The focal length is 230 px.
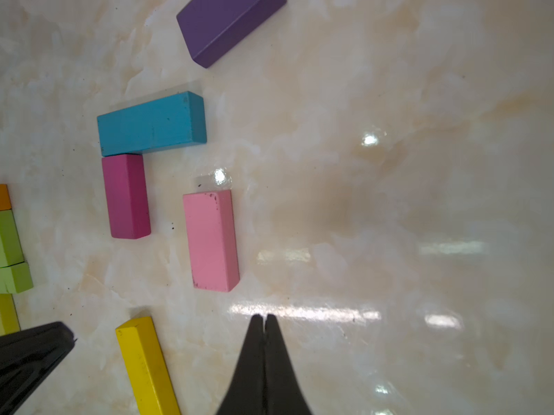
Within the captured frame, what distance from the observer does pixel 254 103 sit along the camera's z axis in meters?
0.141

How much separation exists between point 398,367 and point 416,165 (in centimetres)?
10.3

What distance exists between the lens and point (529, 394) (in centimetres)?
11.3

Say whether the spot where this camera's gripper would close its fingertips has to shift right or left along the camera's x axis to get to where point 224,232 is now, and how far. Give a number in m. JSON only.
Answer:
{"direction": "left", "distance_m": 0.030}

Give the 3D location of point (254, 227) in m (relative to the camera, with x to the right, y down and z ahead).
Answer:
(-0.015, 0.012, 0.152)

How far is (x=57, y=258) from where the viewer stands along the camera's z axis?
0.240m

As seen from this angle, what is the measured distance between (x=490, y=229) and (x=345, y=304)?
0.252 feet

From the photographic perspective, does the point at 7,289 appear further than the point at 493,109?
Yes

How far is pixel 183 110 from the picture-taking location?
0.466ft

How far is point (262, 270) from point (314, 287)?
0.035 meters

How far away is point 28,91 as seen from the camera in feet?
0.732

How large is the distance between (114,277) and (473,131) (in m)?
0.275

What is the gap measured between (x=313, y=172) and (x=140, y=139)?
0.398 feet

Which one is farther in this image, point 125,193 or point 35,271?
point 35,271

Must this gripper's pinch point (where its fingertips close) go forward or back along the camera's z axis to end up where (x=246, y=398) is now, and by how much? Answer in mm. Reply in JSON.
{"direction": "back", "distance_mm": 37}

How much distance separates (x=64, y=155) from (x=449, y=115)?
0.303 metres

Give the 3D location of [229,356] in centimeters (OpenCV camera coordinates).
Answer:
(-3.6, 10.3, 17.3)

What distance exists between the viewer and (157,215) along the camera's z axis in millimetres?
181

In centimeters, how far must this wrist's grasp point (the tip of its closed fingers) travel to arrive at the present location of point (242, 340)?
8.5

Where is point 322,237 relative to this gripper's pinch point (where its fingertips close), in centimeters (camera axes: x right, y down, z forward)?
(3.0, -3.2, 4.1)

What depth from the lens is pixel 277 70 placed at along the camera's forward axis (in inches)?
5.25

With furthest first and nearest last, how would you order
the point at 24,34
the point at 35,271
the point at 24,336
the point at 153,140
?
the point at 35,271, the point at 24,34, the point at 153,140, the point at 24,336

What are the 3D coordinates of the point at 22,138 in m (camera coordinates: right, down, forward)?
(-0.274, -0.069, 0.236)

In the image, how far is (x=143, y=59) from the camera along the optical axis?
167mm

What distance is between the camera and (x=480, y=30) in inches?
3.99

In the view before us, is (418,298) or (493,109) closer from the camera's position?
(493,109)

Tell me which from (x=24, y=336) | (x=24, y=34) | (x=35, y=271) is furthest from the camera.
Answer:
(x=35, y=271)
